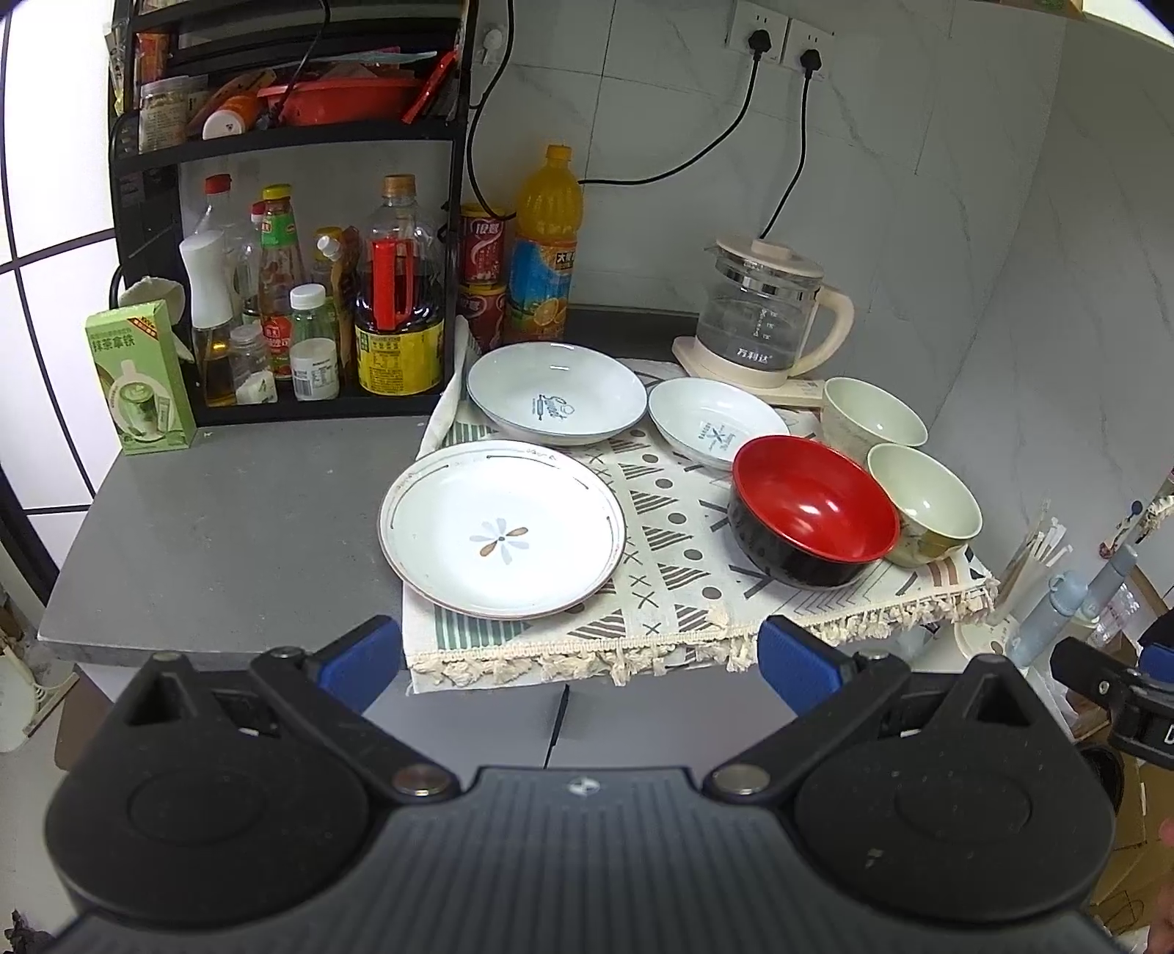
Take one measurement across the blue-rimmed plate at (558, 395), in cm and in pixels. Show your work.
Actual size: about 20.3 cm
Edge pixels: (466, 390), (646, 398)
Apparent size = sqrt((646 - 466)^2 + (398 - 390)^2) = 180 px
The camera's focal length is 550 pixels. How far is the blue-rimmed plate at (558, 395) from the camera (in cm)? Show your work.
Distance from the camera = focal length * actual size / apparent size = 550 * 20.3 / 180 = 62.0 cm
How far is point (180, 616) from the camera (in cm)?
34.8
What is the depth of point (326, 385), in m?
0.555
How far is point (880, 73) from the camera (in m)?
0.576
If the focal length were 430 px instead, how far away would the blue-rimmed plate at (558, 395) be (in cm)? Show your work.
Distance from the camera = focal length * actual size / apparent size = 430 * 20.3 / 180 = 48.5 cm
